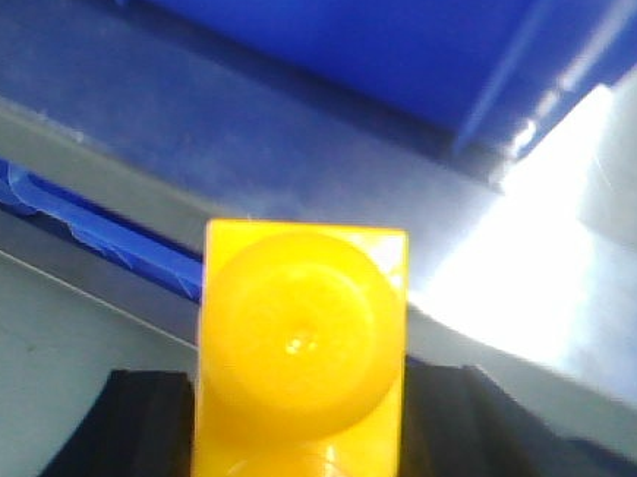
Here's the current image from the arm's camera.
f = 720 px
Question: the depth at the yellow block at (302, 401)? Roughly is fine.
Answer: 9 centimetres

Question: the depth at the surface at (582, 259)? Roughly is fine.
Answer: 19 centimetres

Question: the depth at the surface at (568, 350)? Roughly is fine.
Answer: 18 centimetres

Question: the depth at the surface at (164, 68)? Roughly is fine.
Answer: 19 centimetres

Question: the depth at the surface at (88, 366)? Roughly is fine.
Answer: 104 centimetres

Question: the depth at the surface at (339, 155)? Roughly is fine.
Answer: 19 centimetres

